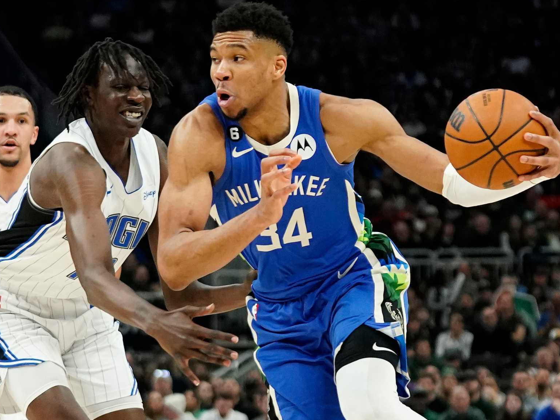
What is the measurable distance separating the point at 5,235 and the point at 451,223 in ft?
35.0

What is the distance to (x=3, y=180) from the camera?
527 centimetres

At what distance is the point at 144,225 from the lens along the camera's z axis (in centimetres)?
463

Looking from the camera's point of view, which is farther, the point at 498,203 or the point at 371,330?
the point at 498,203

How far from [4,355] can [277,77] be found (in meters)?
1.79

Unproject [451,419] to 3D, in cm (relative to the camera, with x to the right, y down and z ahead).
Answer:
(182, 223, 1012)

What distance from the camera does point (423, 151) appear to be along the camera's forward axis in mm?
4173

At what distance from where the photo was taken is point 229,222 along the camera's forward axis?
3.68 meters

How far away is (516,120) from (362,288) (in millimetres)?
961

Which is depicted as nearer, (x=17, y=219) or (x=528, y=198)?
(x=17, y=219)

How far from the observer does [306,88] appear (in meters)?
4.44

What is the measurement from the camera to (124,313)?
3.62 metres

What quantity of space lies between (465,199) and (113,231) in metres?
1.65

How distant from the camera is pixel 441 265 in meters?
13.0

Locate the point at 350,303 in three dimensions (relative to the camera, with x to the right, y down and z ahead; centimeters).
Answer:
(30, 40, 405)

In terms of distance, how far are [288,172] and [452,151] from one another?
2.73 feet

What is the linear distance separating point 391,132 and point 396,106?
13.8 meters

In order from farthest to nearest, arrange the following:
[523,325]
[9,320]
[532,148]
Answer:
[523,325], [9,320], [532,148]

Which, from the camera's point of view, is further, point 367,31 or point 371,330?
point 367,31

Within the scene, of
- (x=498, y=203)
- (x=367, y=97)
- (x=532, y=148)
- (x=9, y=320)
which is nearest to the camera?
(x=532, y=148)

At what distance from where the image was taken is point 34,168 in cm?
440

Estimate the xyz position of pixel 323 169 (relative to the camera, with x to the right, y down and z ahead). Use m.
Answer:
(0.19, -0.18, 4.15)

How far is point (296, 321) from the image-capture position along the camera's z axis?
4.21 meters
